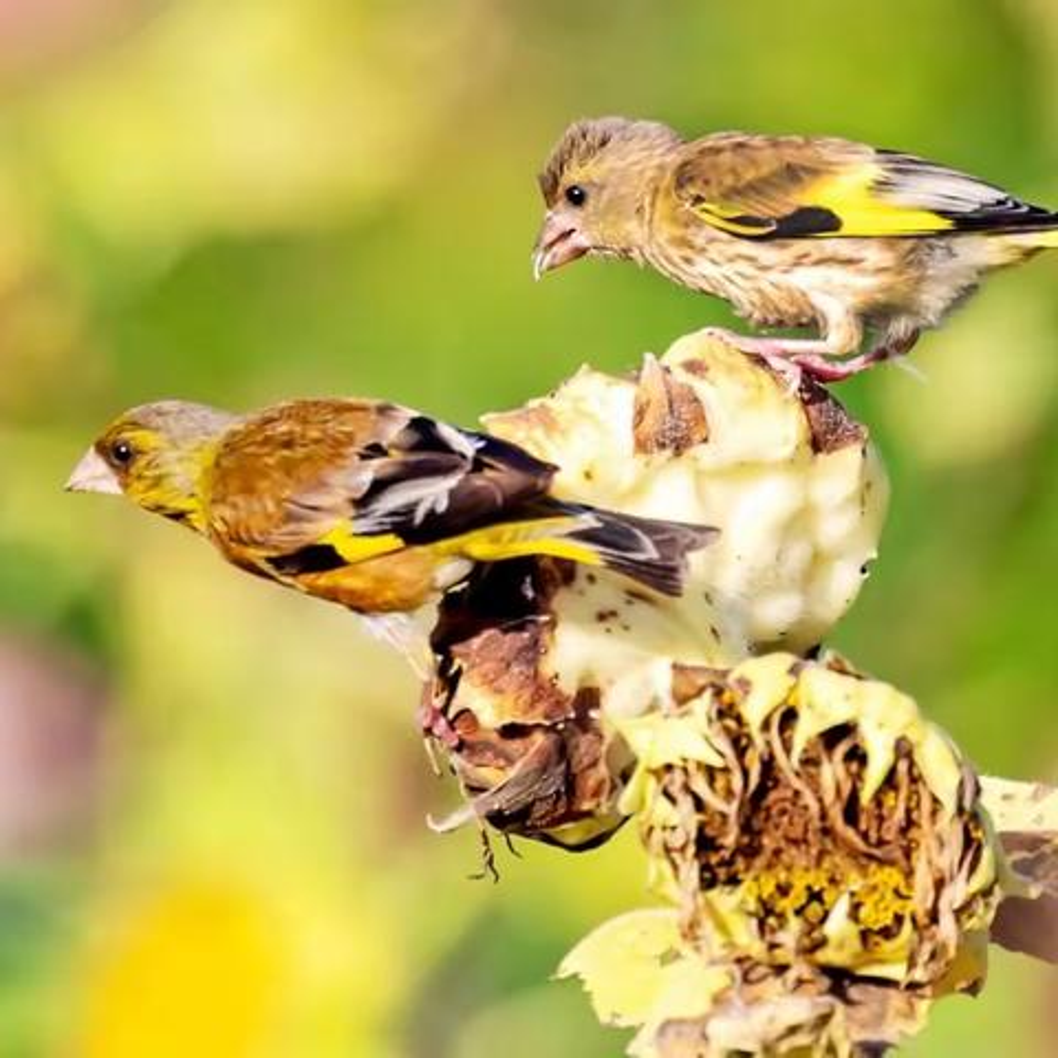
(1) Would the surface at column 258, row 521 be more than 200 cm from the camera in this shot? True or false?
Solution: False
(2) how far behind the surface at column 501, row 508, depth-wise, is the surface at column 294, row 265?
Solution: 44.9 cm
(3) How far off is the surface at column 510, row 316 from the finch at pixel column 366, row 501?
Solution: 35.6 cm
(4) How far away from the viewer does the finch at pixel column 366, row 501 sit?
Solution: 84.3 cm
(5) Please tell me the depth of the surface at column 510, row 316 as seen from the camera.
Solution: 119.4 cm
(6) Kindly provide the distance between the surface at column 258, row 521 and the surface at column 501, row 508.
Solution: 12.5 cm
